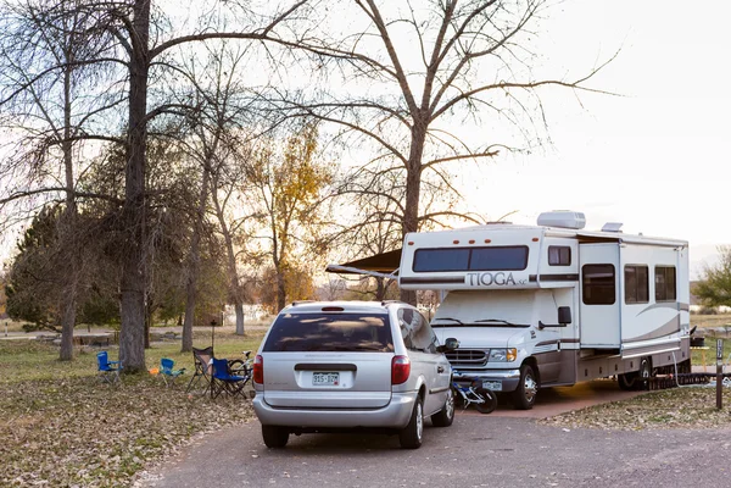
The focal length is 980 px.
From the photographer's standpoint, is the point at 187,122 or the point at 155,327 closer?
the point at 187,122

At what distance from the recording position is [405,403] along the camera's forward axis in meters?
10.7

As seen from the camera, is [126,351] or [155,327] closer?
[126,351]

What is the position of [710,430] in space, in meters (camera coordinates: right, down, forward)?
(4.45, 2.39, 12.56)

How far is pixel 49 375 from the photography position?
2564cm

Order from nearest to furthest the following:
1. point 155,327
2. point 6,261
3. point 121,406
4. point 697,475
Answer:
point 697,475 < point 121,406 < point 6,261 < point 155,327

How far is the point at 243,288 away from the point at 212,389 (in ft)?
95.9

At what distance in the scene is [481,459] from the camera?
10.5 metres

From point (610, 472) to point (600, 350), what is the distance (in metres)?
8.32

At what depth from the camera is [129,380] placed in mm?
20016

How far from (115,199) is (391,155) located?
7072 mm

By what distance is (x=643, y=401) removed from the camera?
1681 centimetres

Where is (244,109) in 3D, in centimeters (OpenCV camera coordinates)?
(-241, -268, 1941)

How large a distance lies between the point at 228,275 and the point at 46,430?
2051 centimetres

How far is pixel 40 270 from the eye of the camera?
22875mm

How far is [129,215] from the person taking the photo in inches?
776

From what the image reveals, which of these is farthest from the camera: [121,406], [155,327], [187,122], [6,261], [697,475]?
[155,327]

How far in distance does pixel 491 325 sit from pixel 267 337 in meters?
6.03

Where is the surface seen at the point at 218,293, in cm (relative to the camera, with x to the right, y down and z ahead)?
(-643, 216, 4278)

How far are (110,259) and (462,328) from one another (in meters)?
8.20

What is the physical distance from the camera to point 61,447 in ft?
38.0

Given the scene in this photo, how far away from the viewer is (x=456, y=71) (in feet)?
76.4

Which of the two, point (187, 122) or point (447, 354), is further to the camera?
point (187, 122)
